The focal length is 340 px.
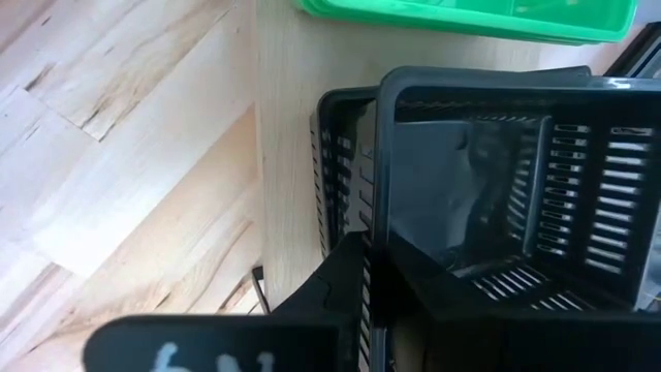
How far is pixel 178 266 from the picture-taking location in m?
0.219

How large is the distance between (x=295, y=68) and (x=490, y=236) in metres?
0.158

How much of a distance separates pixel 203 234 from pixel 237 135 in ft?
0.224

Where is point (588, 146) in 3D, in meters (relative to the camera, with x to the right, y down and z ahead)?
(0.141, -0.023, 0.182)

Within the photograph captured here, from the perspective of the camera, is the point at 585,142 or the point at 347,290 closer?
the point at 347,290

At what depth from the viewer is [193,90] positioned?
0.636ft

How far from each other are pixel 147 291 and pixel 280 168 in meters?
0.123

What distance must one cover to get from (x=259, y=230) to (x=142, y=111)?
0.342ft

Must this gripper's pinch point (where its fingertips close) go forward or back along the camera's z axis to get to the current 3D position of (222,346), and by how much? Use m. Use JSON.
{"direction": "back", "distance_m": 0.073}

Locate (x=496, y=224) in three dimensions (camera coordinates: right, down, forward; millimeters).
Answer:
(107, 24, 216)

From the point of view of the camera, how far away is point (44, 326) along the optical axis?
19.5 cm

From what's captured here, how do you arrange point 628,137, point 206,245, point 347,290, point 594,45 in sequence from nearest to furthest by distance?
point 347,290
point 628,137
point 206,245
point 594,45

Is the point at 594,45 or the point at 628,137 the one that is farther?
the point at 594,45

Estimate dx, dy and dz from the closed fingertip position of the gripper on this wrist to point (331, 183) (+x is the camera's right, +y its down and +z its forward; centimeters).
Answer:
(-1.1, -2.0, 3.8)

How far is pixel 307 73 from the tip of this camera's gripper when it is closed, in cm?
10.2

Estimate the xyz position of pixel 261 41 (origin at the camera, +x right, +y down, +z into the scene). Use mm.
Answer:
(-33, -70, 160)

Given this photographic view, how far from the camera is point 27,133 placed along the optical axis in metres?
0.167

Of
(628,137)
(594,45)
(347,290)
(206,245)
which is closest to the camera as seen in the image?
(347,290)

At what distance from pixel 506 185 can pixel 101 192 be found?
242 mm

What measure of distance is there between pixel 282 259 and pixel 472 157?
0.129 meters

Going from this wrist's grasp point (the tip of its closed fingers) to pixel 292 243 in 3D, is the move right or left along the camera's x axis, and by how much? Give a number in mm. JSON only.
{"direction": "left", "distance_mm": 33}

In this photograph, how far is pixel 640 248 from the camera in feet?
0.544

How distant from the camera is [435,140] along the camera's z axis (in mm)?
187

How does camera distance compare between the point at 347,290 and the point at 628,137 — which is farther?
the point at 628,137

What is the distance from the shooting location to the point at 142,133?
0.620ft

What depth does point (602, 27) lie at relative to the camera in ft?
0.516

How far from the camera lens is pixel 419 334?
0.236 feet
